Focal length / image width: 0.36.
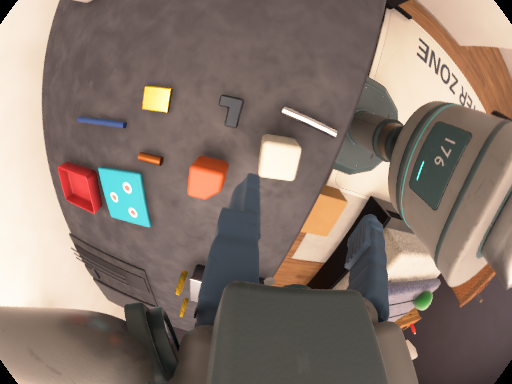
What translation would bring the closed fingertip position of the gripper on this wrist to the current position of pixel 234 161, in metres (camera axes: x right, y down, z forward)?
(-0.033, -0.048, 0.131)

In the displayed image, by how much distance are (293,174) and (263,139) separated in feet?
0.197

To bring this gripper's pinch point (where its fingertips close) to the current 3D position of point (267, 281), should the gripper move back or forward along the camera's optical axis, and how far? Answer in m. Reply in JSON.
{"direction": "back", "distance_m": 0.117}

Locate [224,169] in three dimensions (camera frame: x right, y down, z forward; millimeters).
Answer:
(-44, -31, 254)

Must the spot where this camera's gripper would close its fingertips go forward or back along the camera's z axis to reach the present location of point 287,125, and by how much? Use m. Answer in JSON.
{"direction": "forward", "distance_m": 0.100}

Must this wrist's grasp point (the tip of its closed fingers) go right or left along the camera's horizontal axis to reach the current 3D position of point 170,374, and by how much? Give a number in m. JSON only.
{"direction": "left", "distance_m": 0.021}

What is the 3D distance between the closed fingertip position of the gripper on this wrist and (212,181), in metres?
0.111

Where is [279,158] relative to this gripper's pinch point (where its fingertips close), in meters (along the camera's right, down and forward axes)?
(0.030, -0.042, 0.074)

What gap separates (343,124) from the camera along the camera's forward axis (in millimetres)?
245

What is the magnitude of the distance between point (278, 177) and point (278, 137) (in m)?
0.056

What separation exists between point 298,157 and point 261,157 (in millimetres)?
47

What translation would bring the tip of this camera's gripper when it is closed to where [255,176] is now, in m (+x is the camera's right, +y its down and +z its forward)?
(0.000, -0.012, -0.013)

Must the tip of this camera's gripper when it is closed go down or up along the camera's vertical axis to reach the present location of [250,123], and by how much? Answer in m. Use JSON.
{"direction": "up", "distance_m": 0.099}

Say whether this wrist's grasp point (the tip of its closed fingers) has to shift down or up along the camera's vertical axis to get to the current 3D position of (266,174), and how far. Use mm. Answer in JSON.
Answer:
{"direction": "up", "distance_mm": 23}

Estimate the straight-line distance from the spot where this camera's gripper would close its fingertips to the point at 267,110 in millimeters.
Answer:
147

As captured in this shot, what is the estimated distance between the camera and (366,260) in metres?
0.096

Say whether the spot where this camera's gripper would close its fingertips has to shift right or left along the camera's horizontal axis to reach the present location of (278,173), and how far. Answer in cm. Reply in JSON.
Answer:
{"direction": "right", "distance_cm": 2.9}

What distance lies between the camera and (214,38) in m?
0.188

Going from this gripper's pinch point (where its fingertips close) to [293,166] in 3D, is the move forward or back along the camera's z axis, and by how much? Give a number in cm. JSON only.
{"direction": "forward", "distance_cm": 7.9}

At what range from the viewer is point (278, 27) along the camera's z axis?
17.8 centimetres
